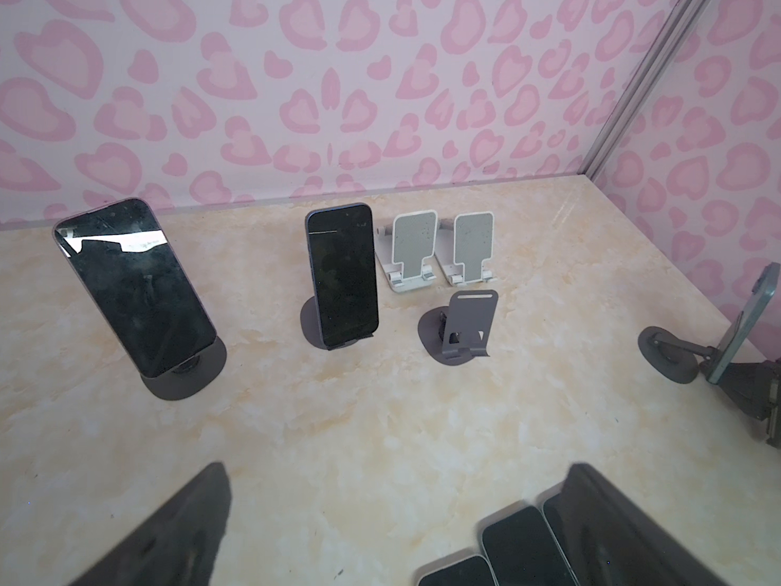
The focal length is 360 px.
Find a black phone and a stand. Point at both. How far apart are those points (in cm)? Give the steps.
Black phone: at (463, 579), depth ≈ 31.6 cm
Stand: at (195, 372), depth ≈ 39.3 cm
Difference in the image plane ≈ 32.1 cm
Depth difference = 39.3 − 31.6 = 7.7 cm
Distance = √(difference in the image plane² + depth difference²) = √(32.1² + 7.7²) = 33.0 cm
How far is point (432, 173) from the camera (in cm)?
69.1
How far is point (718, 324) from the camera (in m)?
0.571
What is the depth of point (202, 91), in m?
0.468
